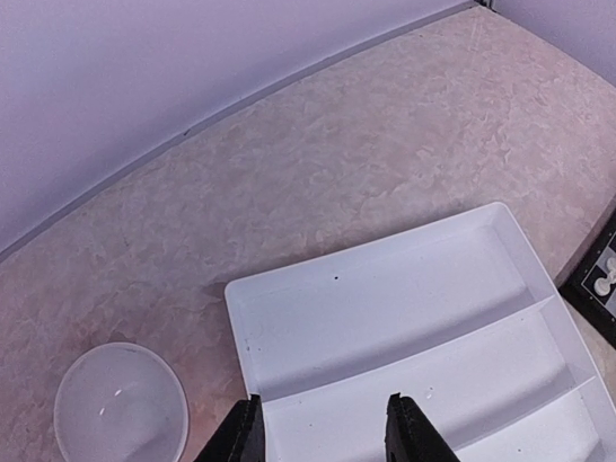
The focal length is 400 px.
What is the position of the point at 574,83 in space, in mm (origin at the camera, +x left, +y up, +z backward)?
(-413, 226, -492)

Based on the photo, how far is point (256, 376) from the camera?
31.3 centimetres

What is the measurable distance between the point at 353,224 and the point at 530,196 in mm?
200

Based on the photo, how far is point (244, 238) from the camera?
38.6 centimetres

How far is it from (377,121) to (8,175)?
449 mm

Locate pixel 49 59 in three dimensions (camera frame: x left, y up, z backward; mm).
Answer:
(268, 173, -323)

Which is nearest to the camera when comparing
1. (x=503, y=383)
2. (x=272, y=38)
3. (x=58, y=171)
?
(x=503, y=383)

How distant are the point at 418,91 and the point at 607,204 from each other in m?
0.281

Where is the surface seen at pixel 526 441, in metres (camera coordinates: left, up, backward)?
(-0.175, -0.173, -0.259)

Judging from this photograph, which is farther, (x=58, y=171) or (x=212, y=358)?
(x=58, y=171)

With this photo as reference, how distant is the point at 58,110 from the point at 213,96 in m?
0.206

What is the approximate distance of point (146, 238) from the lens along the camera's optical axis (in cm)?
39.5

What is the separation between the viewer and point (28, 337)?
0.340 metres

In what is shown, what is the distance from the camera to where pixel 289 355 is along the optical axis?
32.1cm

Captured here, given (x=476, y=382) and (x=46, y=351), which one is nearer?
(x=476, y=382)

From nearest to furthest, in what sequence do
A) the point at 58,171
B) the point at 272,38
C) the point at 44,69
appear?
the point at 44,69, the point at 58,171, the point at 272,38

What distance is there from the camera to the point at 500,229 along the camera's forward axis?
0.356 meters

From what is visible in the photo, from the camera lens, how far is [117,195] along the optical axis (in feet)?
1.408

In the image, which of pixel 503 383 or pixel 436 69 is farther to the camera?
pixel 436 69

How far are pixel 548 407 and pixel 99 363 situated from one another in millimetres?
369

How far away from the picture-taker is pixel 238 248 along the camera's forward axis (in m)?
0.381

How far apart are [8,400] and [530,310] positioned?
1.673 feet

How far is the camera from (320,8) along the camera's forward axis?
494mm
